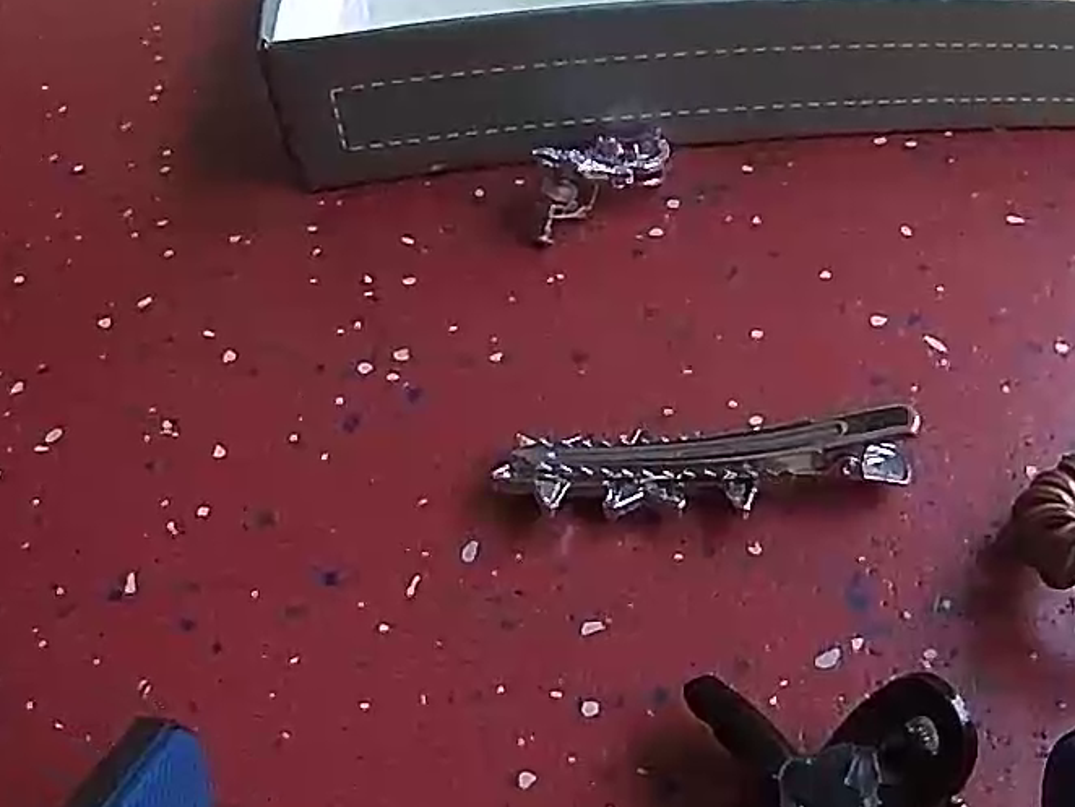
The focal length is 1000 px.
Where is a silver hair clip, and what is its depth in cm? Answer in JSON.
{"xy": [627, 476], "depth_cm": 15.0}
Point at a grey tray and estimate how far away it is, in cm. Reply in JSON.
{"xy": [411, 36], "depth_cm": 17.4}
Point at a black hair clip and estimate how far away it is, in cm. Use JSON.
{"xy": [898, 762], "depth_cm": 11.6}
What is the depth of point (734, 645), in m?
0.139
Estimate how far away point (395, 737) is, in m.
0.131
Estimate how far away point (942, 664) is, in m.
0.136
